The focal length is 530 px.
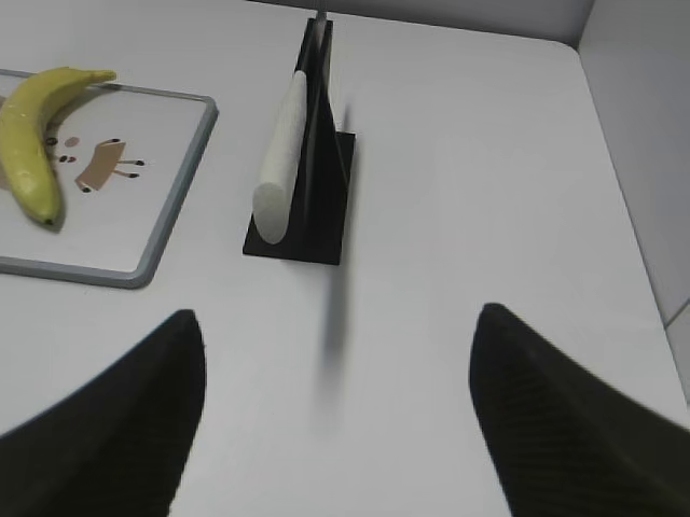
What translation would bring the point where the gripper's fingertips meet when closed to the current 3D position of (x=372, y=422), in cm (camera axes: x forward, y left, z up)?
(22.7, -1.8, -9.5)

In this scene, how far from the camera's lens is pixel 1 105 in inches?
19.44

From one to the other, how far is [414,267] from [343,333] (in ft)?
0.276

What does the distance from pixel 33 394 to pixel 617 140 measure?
0.533 m

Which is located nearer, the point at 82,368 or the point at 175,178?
the point at 82,368

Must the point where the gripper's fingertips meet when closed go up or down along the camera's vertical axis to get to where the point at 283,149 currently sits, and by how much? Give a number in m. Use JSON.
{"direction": "up", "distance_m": 0.074}

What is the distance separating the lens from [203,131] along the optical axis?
49.8 cm

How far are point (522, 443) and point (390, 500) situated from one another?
25.6cm

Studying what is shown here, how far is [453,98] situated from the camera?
1.855 ft

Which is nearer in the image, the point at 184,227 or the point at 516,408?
the point at 516,408

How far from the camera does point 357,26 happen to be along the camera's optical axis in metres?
0.634

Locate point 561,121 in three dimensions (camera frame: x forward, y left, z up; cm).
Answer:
(55.5, -22.3, 12.3)

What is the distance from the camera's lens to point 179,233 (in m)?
0.431

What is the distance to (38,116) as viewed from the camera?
45.3cm

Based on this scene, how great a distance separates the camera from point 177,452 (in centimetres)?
10.2

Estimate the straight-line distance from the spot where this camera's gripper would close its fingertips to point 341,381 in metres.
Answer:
0.253

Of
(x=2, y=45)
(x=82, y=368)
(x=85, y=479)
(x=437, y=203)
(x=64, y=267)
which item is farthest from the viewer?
(x=2, y=45)

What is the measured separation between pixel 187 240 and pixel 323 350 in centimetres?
14.6

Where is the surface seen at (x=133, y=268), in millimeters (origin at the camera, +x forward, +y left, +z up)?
(399, 161, -22)

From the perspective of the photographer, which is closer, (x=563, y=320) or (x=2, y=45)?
(x=563, y=320)

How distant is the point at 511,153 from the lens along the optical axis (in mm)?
519

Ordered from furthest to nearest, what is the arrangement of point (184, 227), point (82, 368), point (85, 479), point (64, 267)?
point (184, 227) > point (64, 267) > point (82, 368) > point (85, 479)

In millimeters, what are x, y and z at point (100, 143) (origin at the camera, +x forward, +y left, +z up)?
(475, 220, 85)

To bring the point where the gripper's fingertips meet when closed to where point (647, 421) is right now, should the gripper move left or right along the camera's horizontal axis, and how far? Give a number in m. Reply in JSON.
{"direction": "right", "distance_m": 0.044}

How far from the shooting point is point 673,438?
0.231 ft

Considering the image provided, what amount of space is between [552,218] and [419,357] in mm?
189
